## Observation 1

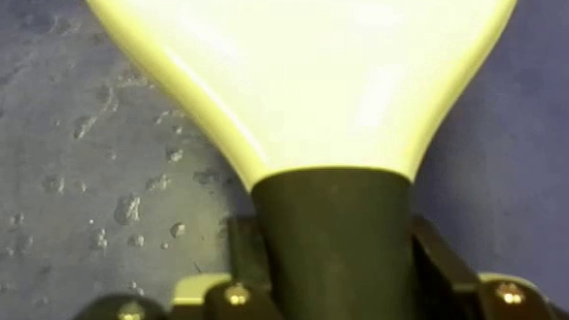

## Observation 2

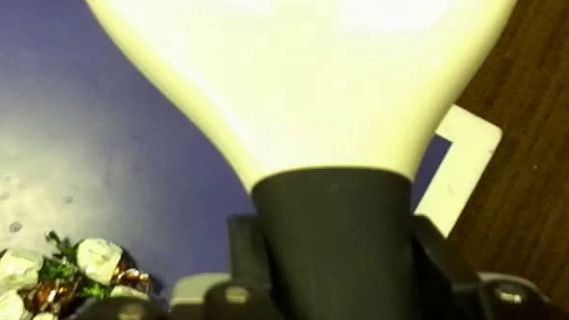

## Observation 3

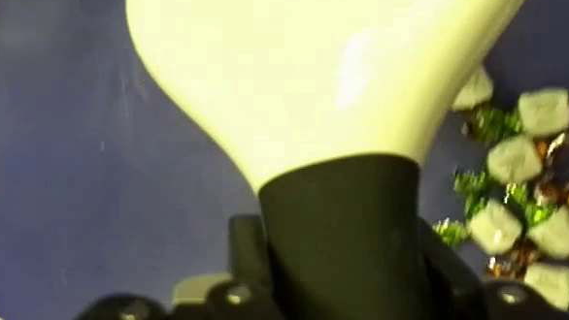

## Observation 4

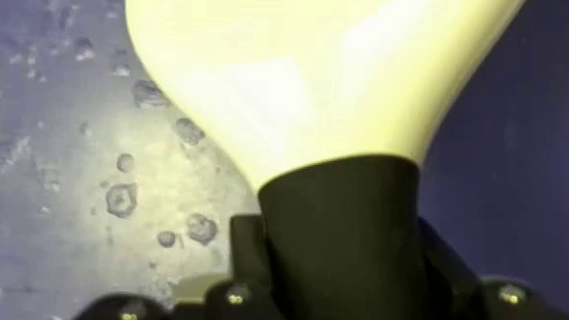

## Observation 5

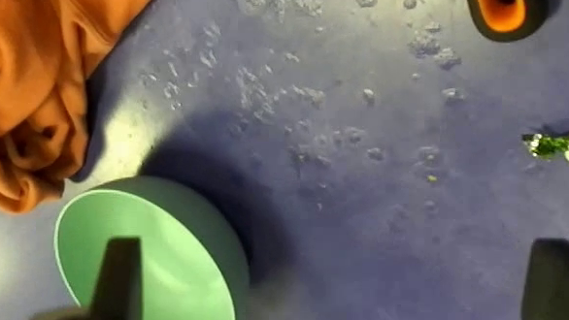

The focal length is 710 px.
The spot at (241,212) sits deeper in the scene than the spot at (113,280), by 41.5 cm.
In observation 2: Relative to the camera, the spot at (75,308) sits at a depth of 36.2 cm.
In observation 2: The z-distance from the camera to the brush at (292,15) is 16.3 cm.
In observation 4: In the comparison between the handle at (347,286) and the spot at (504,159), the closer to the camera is the handle at (347,286).
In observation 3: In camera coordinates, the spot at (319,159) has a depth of 14.3 cm.
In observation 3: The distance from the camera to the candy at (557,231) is 36.6 cm.
